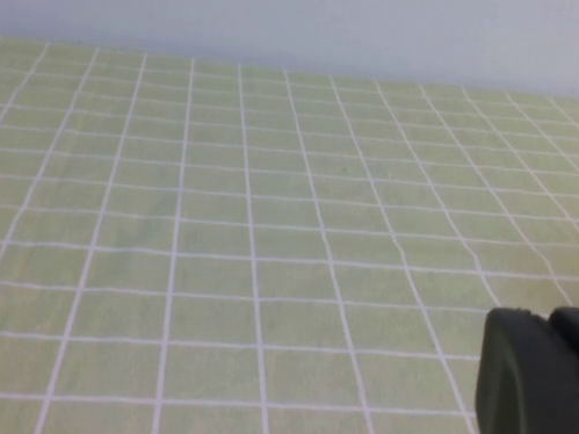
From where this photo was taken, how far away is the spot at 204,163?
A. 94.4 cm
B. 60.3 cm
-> B
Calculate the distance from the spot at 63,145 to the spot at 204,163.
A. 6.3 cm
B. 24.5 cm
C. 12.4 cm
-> C
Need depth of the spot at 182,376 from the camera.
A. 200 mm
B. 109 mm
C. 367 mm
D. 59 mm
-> C
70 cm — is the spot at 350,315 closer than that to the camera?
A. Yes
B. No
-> A
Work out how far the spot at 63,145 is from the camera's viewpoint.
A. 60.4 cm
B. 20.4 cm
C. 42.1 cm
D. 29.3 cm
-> A
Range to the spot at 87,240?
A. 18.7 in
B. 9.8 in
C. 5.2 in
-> A
